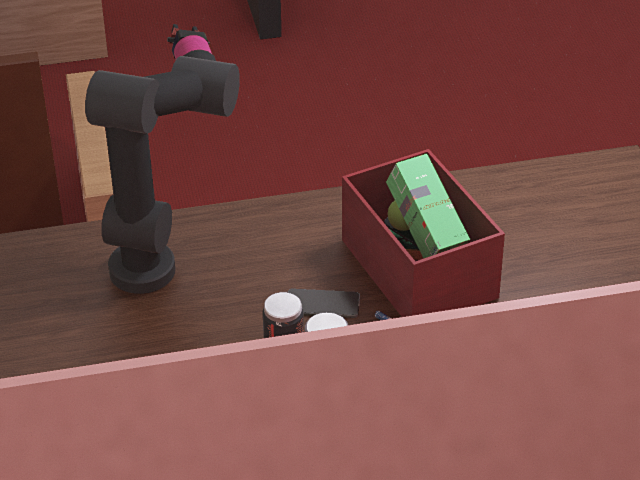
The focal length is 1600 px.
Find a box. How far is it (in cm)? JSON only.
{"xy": [426, 206], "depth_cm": 307.3}
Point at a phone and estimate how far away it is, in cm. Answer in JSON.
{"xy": [328, 302], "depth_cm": 317.1}
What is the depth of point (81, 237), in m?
3.341
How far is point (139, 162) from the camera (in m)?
3.028
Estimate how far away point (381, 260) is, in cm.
315.7
